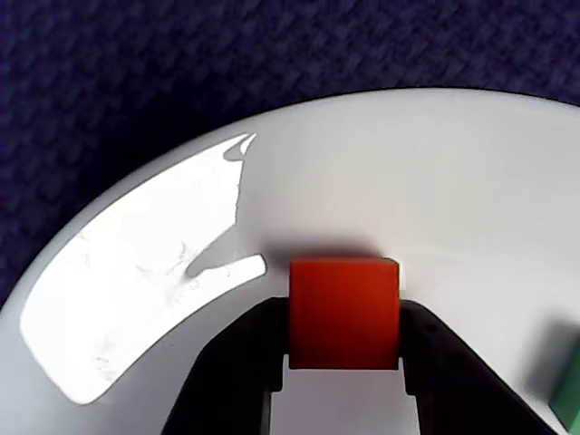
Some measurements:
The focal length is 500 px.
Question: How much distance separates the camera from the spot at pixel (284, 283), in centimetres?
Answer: 11.7 cm

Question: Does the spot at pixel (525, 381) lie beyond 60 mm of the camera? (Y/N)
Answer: Y

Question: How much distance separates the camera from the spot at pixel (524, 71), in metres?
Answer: 0.125 m

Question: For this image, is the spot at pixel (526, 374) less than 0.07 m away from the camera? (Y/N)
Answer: N

